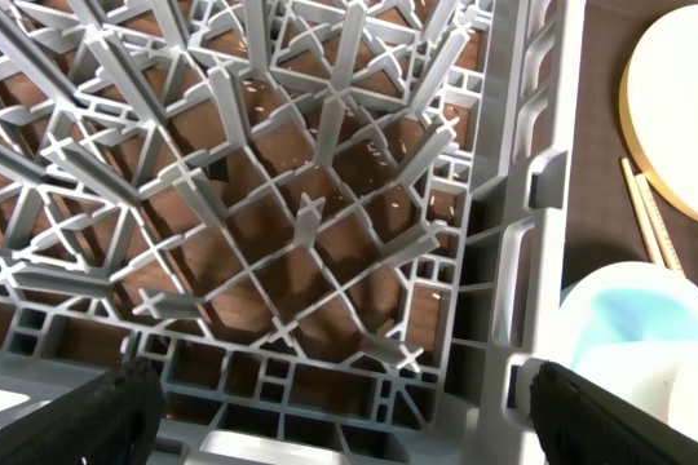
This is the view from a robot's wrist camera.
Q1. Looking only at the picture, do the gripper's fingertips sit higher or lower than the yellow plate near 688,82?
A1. Lower.

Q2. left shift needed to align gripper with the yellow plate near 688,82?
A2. No.

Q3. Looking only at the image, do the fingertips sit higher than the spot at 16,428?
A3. Yes.

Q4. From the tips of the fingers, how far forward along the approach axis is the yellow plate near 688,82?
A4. 0.265 m.

